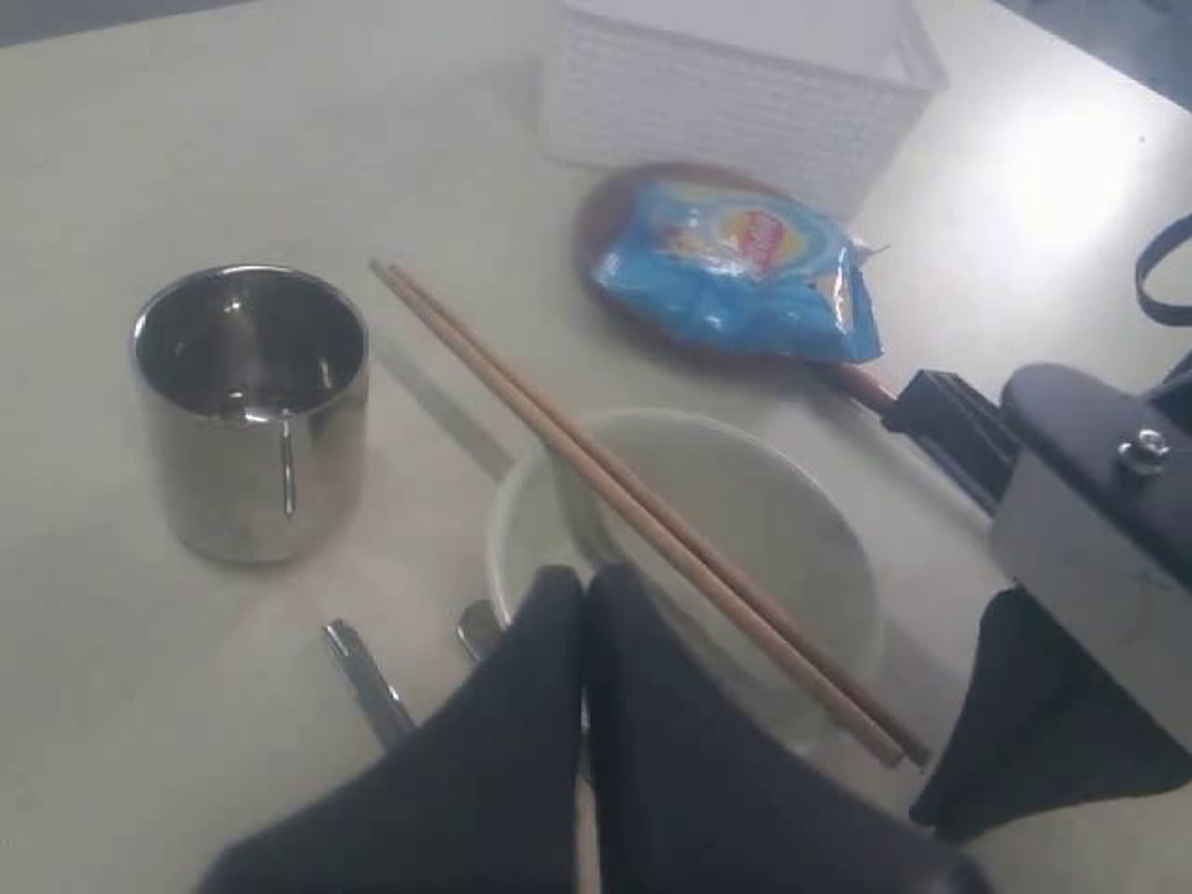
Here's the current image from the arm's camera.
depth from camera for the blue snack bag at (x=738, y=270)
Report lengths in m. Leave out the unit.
0.425
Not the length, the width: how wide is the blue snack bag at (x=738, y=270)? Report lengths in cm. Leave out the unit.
12.4
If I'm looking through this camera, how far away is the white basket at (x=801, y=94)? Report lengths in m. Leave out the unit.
0.503
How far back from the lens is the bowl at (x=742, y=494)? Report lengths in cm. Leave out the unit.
36.6
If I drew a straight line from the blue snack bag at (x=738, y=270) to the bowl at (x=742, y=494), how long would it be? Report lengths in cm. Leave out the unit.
11.5
